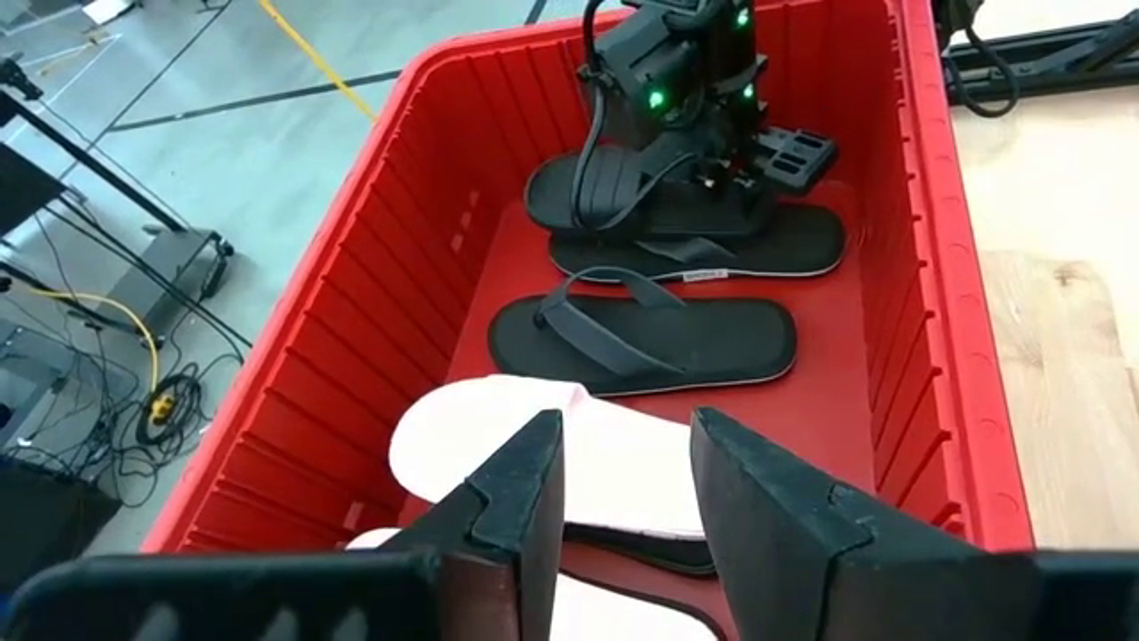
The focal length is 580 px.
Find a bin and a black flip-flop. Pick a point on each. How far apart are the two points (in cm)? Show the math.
Bin: at (287, 497), depth ≈ 41.9 cm
Black flip-flop: at (646, 344), depth ≈ 53.2 cm
Difference in the image plane ≈ 29.8 cm
Depth difference = 53.2 - 41.9 = 11.3 cm
Straight-line distance = √(difference in the image plane² + depth difference²) = √(29.8² + 11.3²) = 31.9 cm
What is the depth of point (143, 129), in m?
3.762
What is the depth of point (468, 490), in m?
0.072
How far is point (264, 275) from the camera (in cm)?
234.4
